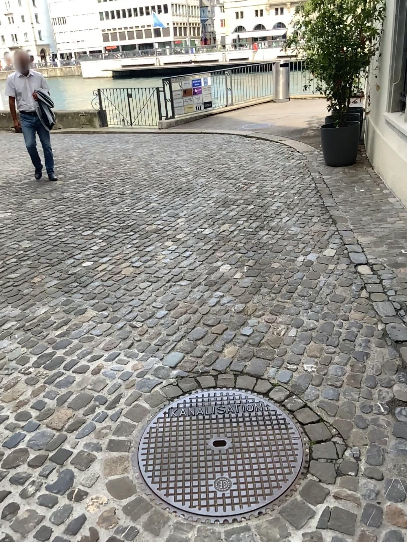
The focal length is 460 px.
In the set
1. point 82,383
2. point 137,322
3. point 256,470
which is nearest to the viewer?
point 256,470

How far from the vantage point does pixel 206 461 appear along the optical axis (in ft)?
6.17

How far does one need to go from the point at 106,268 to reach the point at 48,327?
2.94 ft

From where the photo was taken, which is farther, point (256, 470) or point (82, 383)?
point (82, 383)

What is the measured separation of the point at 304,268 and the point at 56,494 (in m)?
2.37

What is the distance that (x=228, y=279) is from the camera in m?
3.43

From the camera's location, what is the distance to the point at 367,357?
2449 mm

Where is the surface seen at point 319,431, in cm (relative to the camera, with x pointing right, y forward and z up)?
(50, 199, -69)

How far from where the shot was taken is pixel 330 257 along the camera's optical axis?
3.69 m

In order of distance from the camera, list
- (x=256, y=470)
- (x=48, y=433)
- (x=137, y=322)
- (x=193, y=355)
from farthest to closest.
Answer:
(x=137, y=322) → (x=193, y=355) → (x=48, y=433) → (x=256, y=470)

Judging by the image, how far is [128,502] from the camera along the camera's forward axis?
1716mm

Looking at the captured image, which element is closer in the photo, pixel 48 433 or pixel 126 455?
pixel 126 455

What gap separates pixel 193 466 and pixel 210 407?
13.6 inches

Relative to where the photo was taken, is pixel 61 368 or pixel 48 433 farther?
pixel 61 368

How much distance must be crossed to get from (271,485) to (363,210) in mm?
3566

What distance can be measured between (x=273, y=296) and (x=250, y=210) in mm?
1967

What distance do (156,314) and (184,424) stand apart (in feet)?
3.38

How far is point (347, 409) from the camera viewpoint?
2095mm

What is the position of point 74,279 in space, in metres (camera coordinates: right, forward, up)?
(-1.00, 3.57, -0.07)

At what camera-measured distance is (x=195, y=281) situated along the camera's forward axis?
342 cm

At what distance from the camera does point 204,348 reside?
2.62 meters

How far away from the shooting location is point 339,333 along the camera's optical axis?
268cm

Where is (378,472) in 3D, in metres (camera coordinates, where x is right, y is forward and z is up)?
(0.67, 1.77, -0.77)
